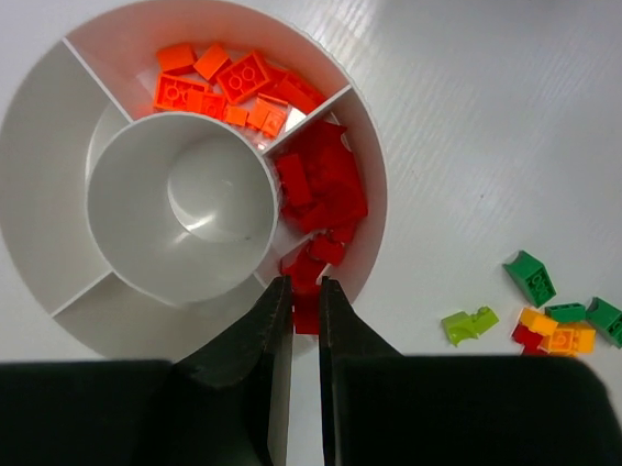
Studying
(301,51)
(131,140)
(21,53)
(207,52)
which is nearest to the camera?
(131,140)

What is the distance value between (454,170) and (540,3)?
108 mm

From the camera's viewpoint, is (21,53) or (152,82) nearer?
(152,82)

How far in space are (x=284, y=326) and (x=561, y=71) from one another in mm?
244

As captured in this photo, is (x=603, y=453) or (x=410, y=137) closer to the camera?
(x=603, y=453)

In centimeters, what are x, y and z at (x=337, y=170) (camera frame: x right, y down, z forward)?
(1.2, -2.8, 19.8)

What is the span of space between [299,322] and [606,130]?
0.239m

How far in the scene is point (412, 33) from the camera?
24.5cm

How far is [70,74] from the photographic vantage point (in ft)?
0.574

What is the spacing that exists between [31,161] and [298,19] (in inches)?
6.03

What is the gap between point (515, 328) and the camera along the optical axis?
11.00 inches

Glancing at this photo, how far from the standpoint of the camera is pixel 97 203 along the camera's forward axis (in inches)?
6.13

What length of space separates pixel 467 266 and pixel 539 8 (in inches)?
6.26

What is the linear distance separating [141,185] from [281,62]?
84mm

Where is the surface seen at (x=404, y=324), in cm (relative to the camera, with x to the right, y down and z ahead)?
(6.1, 5.9, 27.5)

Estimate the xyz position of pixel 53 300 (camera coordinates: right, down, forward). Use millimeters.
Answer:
(-105, 27, 177)

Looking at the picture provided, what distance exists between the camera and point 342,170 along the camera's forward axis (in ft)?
0.650

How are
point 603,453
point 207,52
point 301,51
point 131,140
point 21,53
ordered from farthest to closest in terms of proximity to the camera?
1. point 21,53
2. point 207,52
3. point 301,51
4. point 131,140
5. point 603,453

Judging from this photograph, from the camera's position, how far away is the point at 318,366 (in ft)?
0.906

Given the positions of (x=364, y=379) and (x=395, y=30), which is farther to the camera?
(x=395, y=30)

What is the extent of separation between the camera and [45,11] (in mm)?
233

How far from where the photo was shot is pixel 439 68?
0.816 feet

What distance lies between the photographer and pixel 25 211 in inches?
7.20
